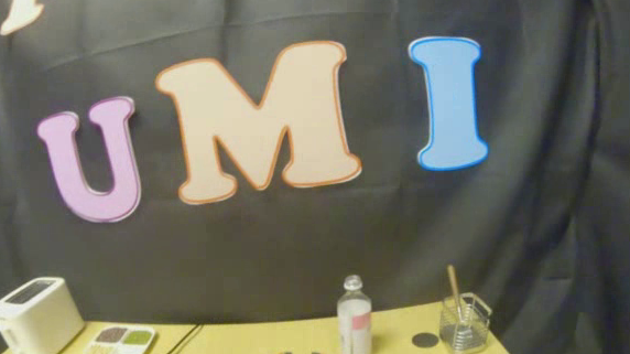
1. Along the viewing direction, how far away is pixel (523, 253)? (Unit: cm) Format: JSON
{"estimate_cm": 71.9}
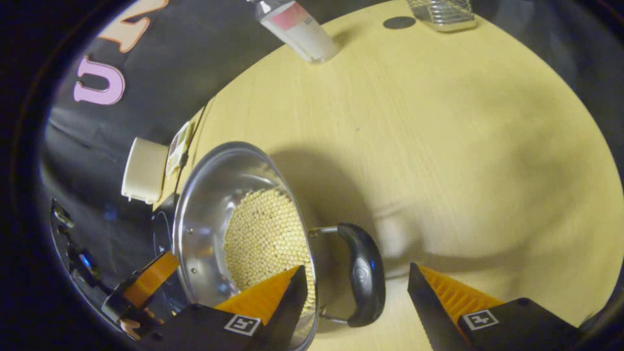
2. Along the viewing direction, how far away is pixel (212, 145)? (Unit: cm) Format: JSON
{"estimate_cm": 42.1}
